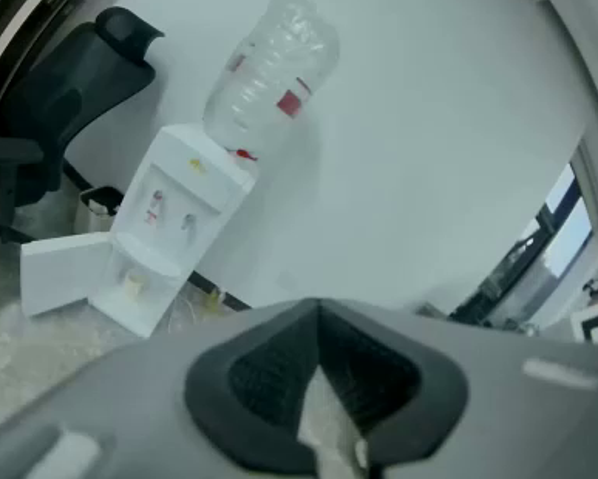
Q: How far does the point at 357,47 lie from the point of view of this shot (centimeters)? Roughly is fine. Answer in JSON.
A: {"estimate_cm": 80}
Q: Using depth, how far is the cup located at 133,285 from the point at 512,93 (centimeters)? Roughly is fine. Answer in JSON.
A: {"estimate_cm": 216}
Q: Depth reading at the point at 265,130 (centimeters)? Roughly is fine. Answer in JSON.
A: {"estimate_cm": 60}
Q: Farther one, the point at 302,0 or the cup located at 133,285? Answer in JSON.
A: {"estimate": "cup located at 133,285"}
